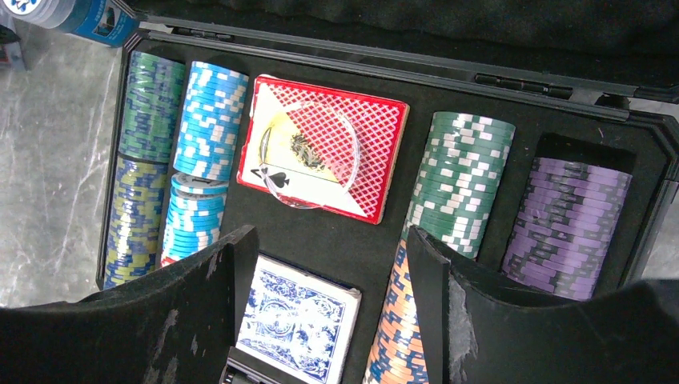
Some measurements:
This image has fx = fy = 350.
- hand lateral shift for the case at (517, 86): Right by 8.7 cm
